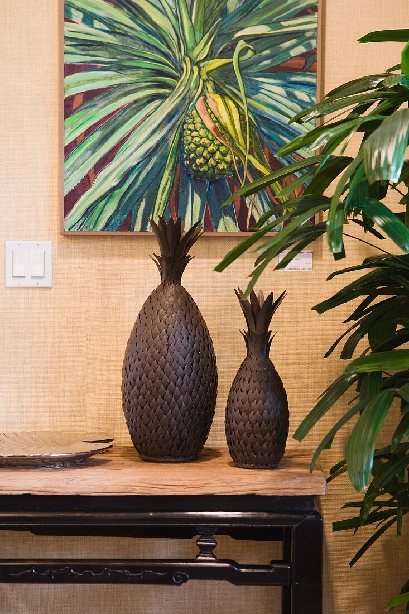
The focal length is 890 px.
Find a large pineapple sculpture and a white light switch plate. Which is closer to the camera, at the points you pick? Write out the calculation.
Large pineapple sculpture: at (170, 361), depth ≈ 192.7 cm
White light switch plate: at (29, 264), depth ≈ 229.4 cm
Depths: 192.7 < 229.4
Answer: large pineapple sculpture
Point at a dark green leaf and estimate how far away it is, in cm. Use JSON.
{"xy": [366, 439], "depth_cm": 148.9}
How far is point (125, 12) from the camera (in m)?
2.281
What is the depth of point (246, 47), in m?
2.264
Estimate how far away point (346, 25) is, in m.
2.272
